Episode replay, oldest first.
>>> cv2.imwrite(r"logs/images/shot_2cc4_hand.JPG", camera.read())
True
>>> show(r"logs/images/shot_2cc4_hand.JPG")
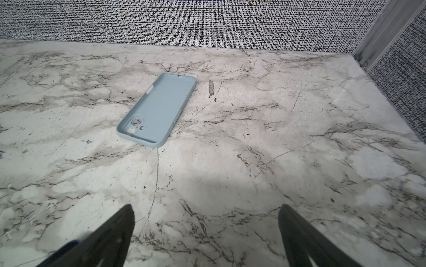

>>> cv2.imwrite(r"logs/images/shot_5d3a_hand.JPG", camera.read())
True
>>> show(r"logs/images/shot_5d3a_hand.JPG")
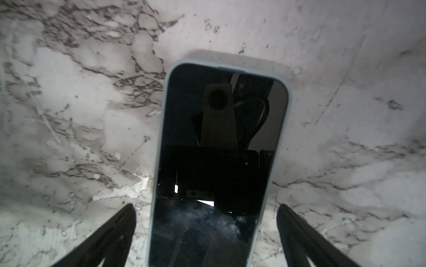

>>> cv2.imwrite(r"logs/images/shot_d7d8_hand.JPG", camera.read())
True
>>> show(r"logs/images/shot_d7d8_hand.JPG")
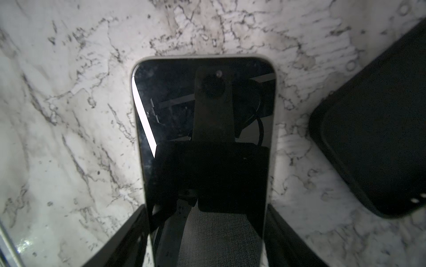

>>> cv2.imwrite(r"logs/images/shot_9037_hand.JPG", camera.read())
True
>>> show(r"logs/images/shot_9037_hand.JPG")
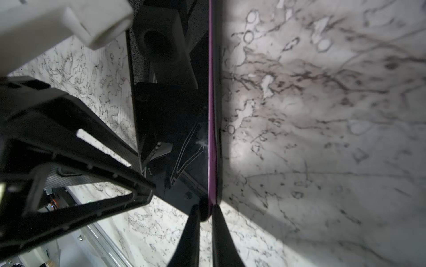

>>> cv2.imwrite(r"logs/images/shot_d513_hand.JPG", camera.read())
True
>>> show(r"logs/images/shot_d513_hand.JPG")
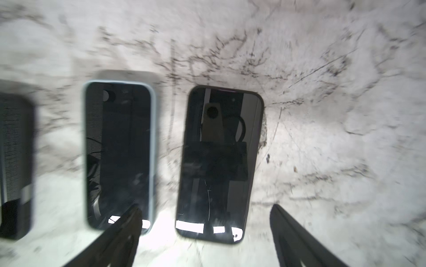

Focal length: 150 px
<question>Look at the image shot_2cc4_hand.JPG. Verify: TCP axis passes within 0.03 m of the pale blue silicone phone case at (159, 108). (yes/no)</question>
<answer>no</answer>
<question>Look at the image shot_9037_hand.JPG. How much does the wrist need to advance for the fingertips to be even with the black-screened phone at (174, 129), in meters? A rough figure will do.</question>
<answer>0.03 m forward.</answer>
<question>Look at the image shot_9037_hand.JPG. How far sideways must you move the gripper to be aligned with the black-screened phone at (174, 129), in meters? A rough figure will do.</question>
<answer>Looks like 0.02 m to the left.</answer>
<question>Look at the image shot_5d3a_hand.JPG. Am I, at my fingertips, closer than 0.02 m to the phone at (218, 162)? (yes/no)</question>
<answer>no</answer>
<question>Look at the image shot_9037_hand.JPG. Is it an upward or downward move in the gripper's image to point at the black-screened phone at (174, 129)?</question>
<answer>In the picture, up.</answer>
